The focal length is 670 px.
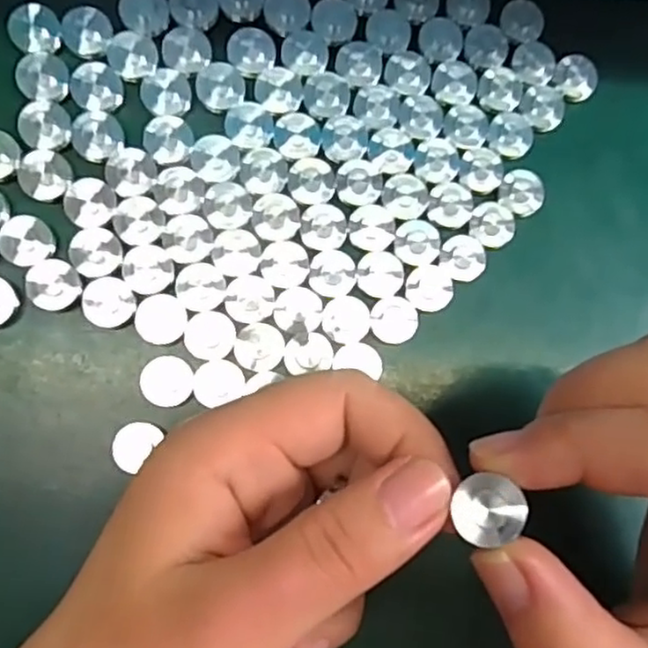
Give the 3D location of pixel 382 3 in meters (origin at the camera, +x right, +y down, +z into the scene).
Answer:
(0.020, -0.108, 0.233)

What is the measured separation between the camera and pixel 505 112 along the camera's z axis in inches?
8.98

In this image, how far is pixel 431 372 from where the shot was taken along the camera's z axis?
21.9 centimetres

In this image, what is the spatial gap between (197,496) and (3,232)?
0.123 metres

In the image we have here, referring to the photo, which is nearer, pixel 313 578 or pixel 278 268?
pixel 313 578

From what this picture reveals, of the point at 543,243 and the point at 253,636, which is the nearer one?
the point at 253,636

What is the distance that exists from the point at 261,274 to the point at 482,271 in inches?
2.85

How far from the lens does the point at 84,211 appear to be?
219 mm

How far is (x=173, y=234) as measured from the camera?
219mm

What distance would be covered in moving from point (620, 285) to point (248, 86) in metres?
0.141

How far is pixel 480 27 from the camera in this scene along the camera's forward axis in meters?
0.230

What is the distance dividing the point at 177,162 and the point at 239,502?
0.122 meters

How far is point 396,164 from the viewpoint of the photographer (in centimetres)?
22.4

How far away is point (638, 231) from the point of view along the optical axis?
9.00 inches

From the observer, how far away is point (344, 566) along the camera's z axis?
12.5 cm

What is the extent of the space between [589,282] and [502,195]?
0.139 feet

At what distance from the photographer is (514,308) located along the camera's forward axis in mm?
221

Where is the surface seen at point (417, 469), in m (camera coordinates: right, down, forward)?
(0.019, 0.030, 0.136)

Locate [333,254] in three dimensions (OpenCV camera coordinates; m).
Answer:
(0.003, -0.022, 0.219)

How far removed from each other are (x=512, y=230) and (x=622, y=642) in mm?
134

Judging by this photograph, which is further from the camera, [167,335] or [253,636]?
[167,335]
